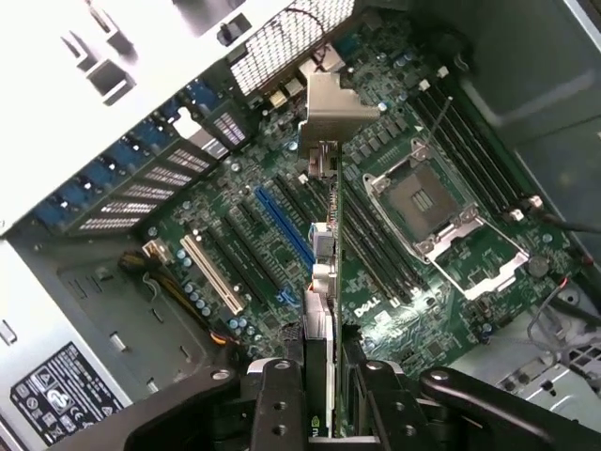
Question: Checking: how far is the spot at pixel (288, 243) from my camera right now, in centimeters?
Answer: 35.0 cm

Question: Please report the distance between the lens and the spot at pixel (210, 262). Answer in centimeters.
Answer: 34.6 cm

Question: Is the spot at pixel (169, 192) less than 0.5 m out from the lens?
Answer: yes

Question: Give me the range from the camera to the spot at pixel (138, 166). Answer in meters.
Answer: 0.242 m

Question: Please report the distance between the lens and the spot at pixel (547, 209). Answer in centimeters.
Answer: 34.2 cm

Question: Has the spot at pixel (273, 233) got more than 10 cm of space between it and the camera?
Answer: yes

